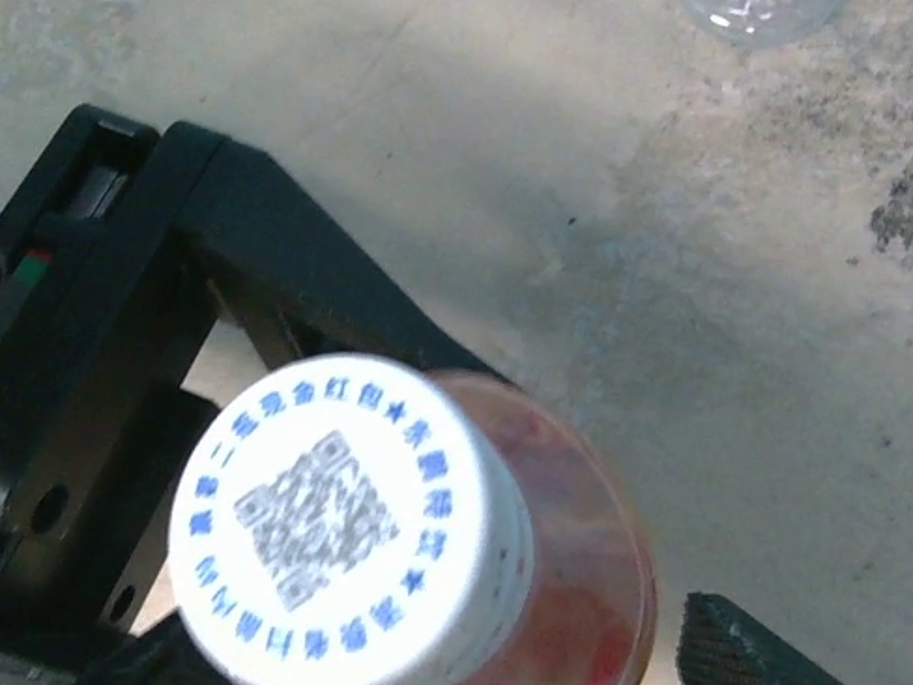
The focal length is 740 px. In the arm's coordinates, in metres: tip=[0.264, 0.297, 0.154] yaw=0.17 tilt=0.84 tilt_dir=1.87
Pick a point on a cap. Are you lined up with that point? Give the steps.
Cap: at (348, 526)
Spot straight below the gripper: (453, 636)
Error right in the picture ≈ -0.004 m
Error up in the picture ≈ 0.009 m
Picture right, in the arm's axes = (cos(yaw), sin(yaw)) = (cos(0.17), sin(0.17)) = (0.986, 0.169)
Picture up, in the arm's axes = (-sin(yaw), cos(yaw)) = (-0.169, 0.986)
Move = error right × picture right + error up × picture up = -0.004 × (0.986, 0.169) + 0.009 × (-0.169, 0.986) = (-0.005, 0.008) m
Target = tip + move = (0.264, 0.297) + (-0.005, 0.008) = (0.259, 0.305) m
Length of the move = √((-0.005)² + 0.008²) = 0.009 m
Lined up (within 0.02 m)? 0.009 < 0.02, so yes
